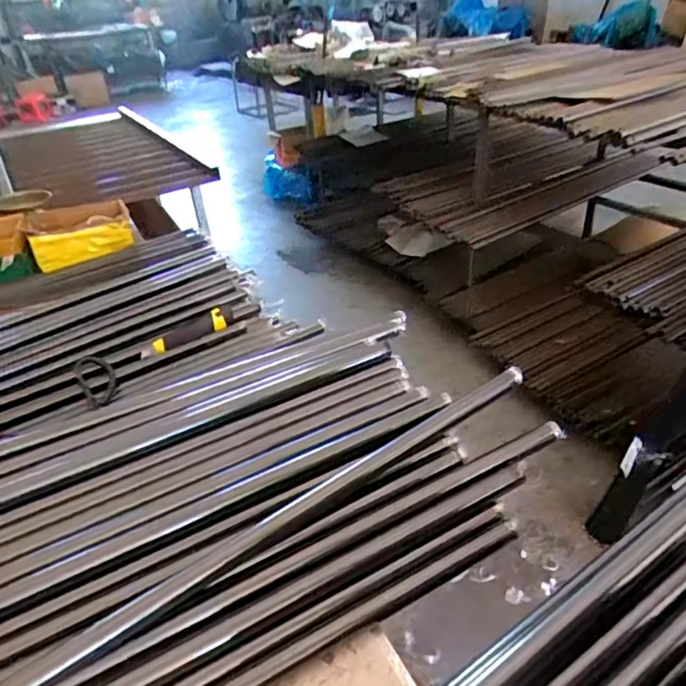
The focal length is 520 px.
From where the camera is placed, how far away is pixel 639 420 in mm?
1562

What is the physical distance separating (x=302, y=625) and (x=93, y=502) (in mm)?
260

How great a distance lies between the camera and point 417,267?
2659mm

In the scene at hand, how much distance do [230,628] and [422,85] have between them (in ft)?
6.350

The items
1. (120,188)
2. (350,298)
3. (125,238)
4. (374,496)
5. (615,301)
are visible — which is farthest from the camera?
(350,298)

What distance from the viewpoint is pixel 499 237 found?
6.395 feet

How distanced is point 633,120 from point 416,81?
83.6 cm

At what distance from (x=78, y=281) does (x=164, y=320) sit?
12.36 inches

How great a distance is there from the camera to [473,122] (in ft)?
7.232

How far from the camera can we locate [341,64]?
250.8 centimetres

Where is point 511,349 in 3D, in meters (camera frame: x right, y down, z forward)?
(0.605, 0.023, 1.869)

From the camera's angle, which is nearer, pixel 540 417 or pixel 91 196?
pixel 540 417

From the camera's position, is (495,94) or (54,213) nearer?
(54,213)

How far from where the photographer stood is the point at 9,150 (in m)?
2.078

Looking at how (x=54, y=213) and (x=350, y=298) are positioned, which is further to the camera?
(x=350, y=298)

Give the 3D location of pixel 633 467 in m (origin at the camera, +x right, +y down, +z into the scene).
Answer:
(0.708, 0.304, 1.266)

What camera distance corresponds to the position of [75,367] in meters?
0.775

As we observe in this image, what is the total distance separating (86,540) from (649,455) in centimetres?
122.7

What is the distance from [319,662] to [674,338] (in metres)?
1.208

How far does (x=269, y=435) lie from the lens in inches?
24.13

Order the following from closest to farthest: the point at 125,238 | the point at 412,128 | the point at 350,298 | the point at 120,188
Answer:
the point at 125,238 → the point at 120,188 → the point at 412,128 → the point at 350,298

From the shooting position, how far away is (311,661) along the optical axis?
0.462 meters

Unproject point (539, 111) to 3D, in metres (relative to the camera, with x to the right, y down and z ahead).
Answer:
(0.599, -0.707, 1.594)
